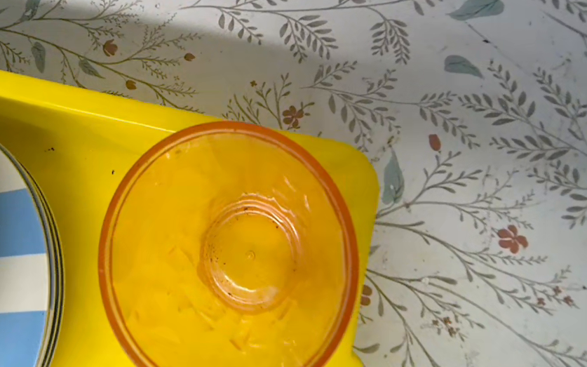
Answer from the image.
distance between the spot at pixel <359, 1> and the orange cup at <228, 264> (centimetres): 18.1
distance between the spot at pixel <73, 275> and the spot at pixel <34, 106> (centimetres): 11.9
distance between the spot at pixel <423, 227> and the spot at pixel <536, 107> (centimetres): 9.5
